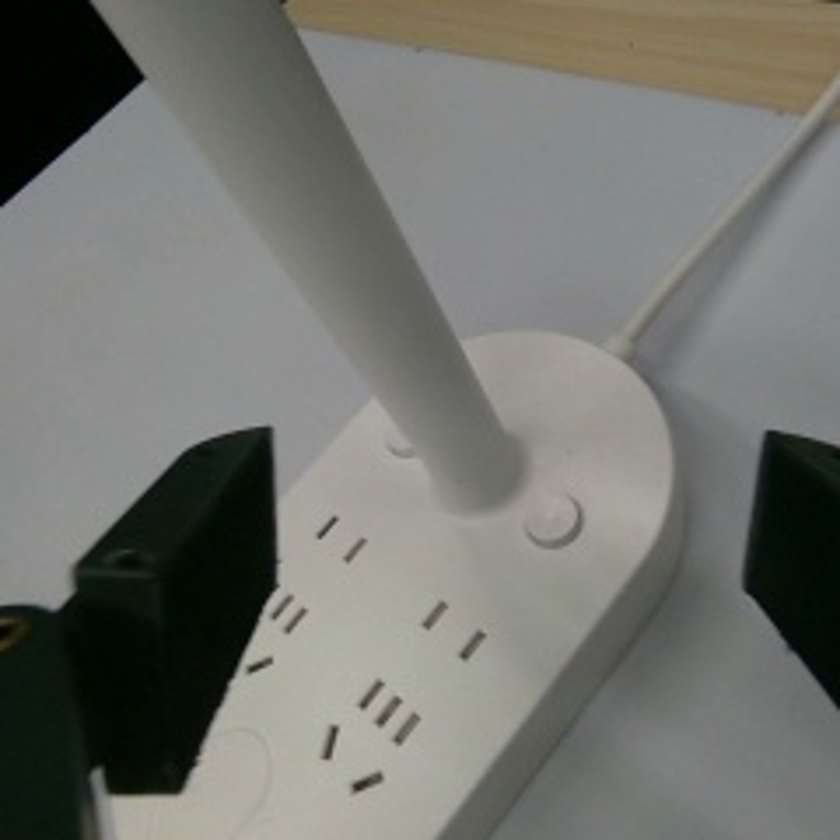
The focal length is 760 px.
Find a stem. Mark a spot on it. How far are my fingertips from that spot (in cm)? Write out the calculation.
Where the fingertips would meet: pixel (496, 464), depth ≈ 11.2 cm
Stem: pixel (309, 211), depth ≈ 12.2 cm
Forward = object depth - fingertip depth = 12.2 - 11.2 = 1.0 cm
Right of the fingertips ≈ -2.9 cm
Down from the fingertips ≈ -4.0 cm
Total distance = √(forward² + right² + down²) = √(1.0² + (-2.9)² + (-4.0)²) = 5.0 cm
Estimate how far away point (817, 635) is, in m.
0.088
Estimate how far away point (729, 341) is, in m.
0.237
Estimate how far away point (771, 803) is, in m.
0.168
